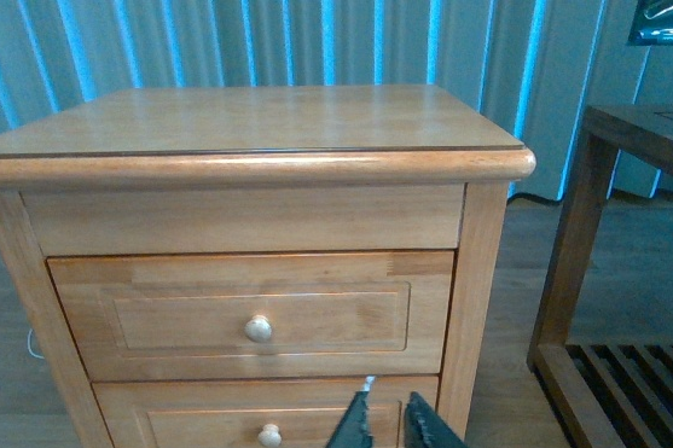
end effector approach offset of the drawer seen at (160, 316) - 31.8 cm
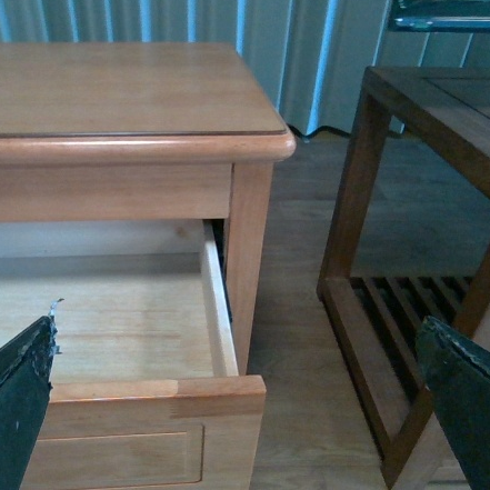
end effector approach offset of the drawer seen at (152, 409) - 11.0 cm
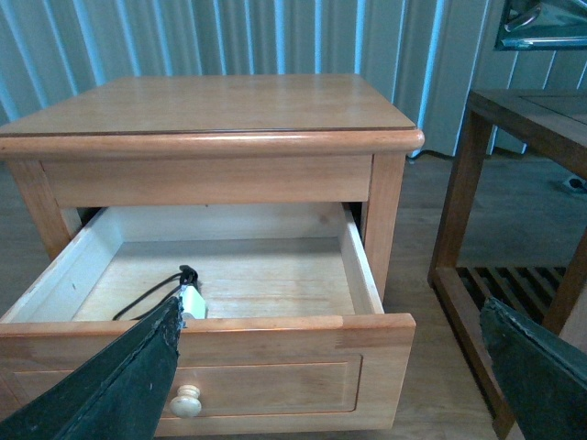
end effector approach offset of the drawer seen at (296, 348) - 12.5 cm
